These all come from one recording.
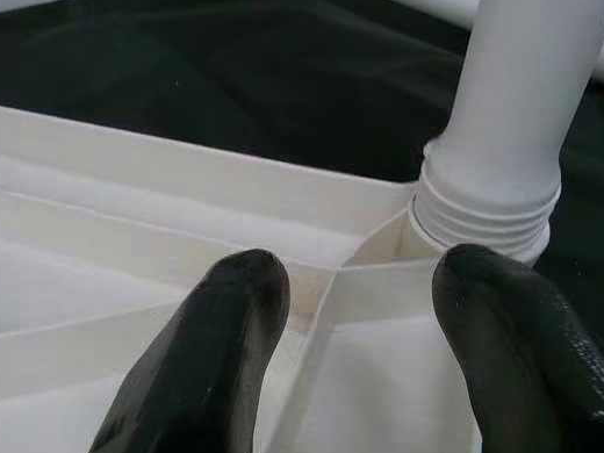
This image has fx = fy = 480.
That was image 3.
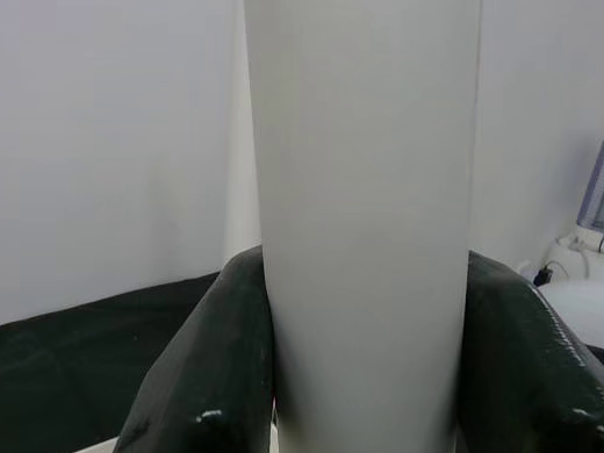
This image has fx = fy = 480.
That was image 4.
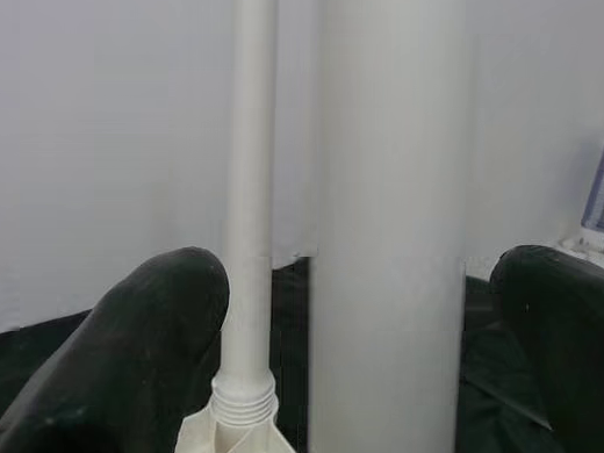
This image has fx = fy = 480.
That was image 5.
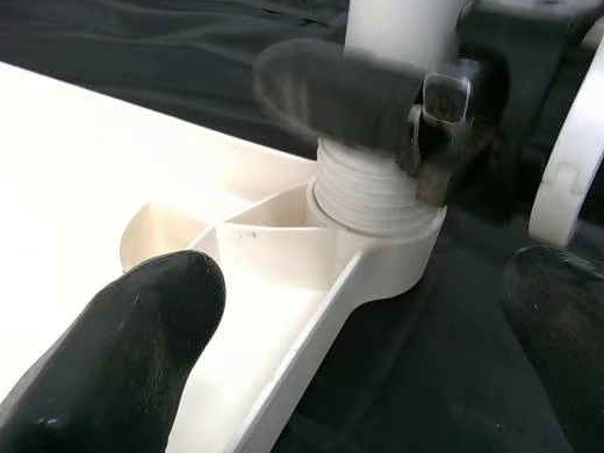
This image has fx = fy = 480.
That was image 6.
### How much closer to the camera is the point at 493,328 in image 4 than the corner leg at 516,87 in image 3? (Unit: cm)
7.4 cm

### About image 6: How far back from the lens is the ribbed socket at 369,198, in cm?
~18.8 cm

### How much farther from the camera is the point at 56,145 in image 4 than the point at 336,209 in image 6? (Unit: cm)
24.3 cm

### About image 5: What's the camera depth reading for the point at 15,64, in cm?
~40.7 cm

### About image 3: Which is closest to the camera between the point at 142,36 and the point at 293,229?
the point at 293,229

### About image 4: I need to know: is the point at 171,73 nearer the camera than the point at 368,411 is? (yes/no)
no

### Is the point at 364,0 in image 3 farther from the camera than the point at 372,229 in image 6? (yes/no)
yes

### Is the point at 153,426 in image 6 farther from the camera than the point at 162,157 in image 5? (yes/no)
no

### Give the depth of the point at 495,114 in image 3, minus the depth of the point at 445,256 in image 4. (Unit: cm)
8.2 cm

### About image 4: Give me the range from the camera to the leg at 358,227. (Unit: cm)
~6.4 cm

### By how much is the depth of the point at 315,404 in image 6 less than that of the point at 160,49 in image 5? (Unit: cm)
29.1 cm

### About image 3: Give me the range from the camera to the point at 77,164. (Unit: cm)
~23.8 cm

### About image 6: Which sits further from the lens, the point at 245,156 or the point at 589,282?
the point at 245,156

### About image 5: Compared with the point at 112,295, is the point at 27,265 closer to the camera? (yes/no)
no

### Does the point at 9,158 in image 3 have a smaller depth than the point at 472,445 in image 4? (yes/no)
no

